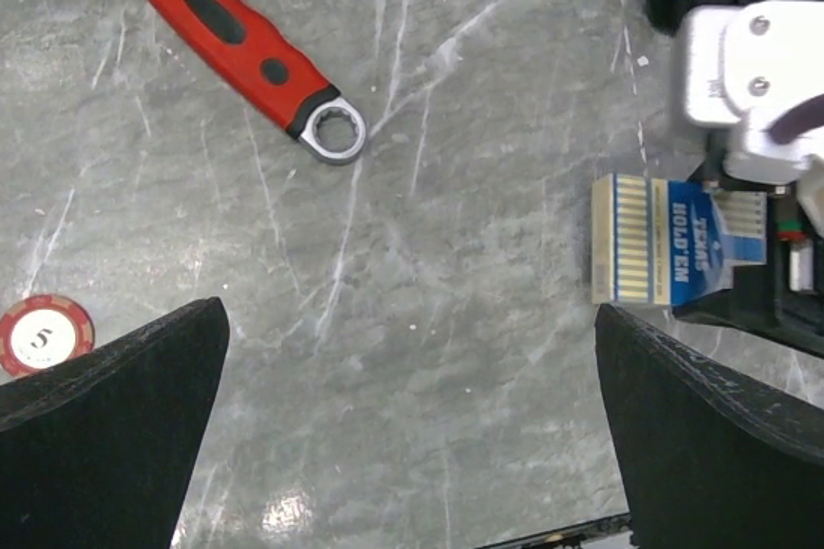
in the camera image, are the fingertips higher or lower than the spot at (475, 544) higher
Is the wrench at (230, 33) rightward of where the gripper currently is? no
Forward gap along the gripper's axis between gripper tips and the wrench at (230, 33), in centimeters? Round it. roughly 19 centimetres
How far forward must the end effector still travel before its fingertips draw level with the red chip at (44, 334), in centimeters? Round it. roughly 7 centimetres
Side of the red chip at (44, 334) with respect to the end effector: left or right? left
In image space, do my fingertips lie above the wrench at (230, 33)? no
